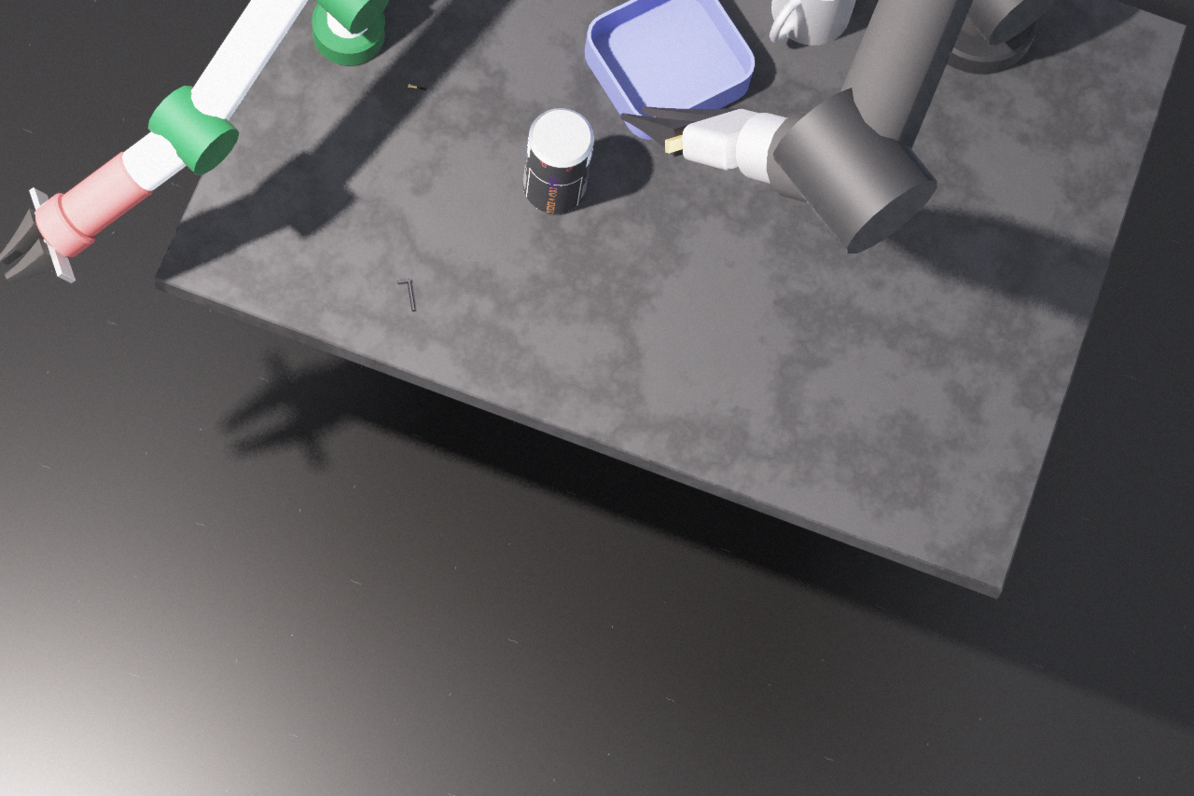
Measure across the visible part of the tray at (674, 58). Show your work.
Actual size: about 17.9 cm
Endpoints: (585, 58), (754, 58)
Apparent size = 754 - 585 = 169 px
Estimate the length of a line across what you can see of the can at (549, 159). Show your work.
Actual size: about 6.4 cm
Endpoints: (526, 155), (588, 166)
Apparent size = sqrt((588 - 526)^2 + (166 - 155)^2) = 63 px
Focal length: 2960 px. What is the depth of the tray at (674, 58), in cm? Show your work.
Distance = focal length * actual size / apparent size = 2960 * 17.9 / 169 = 313.5 cm
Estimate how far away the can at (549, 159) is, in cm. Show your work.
Distance = focal length * actual size / apparent size = 2960 * 6.4 / 63 = 300.7 cm
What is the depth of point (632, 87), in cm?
312.9
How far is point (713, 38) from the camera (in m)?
3.156
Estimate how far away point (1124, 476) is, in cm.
368.0
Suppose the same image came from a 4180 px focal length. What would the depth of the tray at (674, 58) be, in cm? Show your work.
Distance = focal length * actual size / apparent size = 4180 * 17.9 / 169 = 442.7 cm
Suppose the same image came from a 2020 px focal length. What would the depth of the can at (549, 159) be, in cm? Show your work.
Distance = focal length * actual size / apparent size = 2020 * 6.4 / 63 = 205.2 cm
